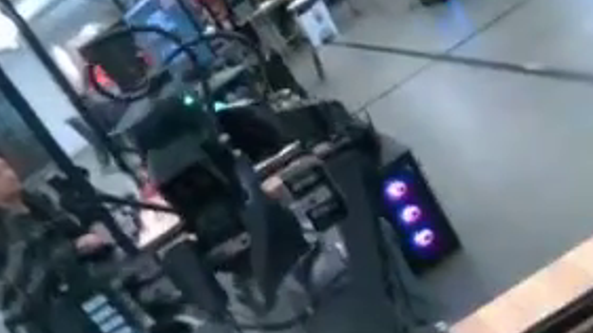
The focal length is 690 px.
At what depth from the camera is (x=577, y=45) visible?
4.056 m

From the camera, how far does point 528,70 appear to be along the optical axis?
13.729 feet

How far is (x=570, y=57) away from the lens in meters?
3.954

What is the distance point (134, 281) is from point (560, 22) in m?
3.581

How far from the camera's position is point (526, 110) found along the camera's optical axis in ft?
11.996

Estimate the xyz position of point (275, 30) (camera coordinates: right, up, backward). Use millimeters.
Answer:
(-195, 1163, -6129)

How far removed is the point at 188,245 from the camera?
1.726 feet

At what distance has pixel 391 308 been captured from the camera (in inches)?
29.97

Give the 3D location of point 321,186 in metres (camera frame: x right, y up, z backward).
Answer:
(0.019, -0.017, -0.546)

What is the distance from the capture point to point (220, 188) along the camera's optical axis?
21.12 inches

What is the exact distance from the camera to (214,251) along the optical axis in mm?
521

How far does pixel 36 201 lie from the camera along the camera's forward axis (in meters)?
2.169

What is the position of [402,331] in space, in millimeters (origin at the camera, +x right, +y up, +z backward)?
(115, -182, -746)
